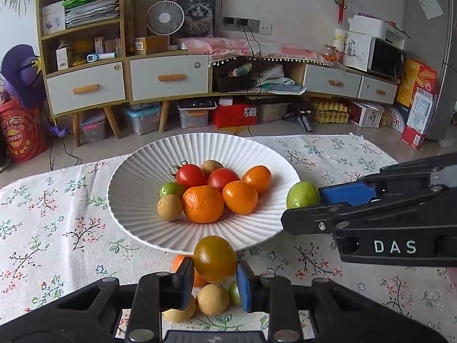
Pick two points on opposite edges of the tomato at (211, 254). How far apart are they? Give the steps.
Actual span ≈ 3.1 cm
Edge pixels: (203, 237), (225, 280)
Apparent span = √((225 − 203)² + (280 − 237)²) = 48 px
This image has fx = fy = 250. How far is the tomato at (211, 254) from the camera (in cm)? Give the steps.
Depth = focal length × actual span / apparent span = 250 × 3.1 / 48 = 16.1 cm
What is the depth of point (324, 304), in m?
0.073
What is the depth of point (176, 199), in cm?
23.8
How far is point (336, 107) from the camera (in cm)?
136.8
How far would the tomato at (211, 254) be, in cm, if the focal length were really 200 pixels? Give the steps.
Depth = focal length × actual span / apparent span = 200 × 3.1 / 48 = 12.9 cm
